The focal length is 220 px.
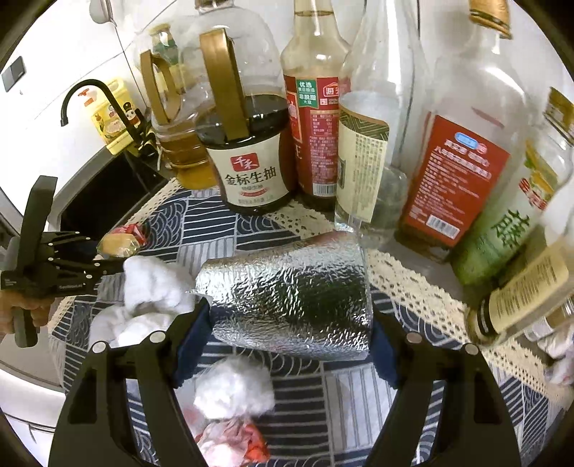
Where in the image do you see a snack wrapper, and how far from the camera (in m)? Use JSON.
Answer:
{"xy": [120, 241], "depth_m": 0.218}

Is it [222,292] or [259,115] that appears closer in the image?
[222,292]

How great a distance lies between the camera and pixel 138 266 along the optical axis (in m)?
0.17

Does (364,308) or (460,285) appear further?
(460,285)

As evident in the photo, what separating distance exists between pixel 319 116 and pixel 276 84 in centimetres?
7.5

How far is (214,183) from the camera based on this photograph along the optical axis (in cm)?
29.7

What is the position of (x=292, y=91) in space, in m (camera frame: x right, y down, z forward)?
(0.006, -0.116, 0.146)

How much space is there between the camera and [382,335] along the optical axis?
0.251 ft

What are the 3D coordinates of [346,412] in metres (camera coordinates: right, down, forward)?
(0.049, 0.137, 0.129)

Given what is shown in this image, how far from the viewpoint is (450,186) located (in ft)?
0.41

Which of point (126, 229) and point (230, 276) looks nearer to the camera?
point (230, 276)

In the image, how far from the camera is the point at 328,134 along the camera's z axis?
0.17 meters

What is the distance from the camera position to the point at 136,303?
16.0cm

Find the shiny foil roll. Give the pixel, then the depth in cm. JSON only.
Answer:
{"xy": [291, 298], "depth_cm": 9.0}

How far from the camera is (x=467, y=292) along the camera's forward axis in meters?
0.16

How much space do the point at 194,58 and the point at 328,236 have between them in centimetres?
24.0

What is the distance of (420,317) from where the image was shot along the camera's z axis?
162 millimetres

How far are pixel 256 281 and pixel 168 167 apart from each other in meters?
0.37

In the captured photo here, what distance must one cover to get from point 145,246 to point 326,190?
0.791ft

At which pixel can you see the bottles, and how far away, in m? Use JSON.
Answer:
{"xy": [362, 151], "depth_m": 0.125}

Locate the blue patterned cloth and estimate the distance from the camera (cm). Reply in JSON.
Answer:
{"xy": [251, 230], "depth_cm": 24.6}
